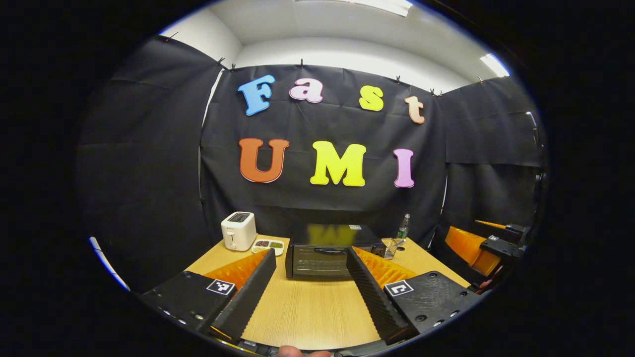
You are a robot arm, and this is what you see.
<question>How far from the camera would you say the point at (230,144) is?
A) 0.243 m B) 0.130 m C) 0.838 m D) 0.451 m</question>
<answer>C)</answer>
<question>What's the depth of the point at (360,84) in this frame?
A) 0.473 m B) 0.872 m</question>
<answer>B)</answer>
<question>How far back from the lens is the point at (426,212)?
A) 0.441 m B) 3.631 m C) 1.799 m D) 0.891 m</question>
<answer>D)</answer>
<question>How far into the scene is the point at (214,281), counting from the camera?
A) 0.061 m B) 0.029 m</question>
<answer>A)</answer>
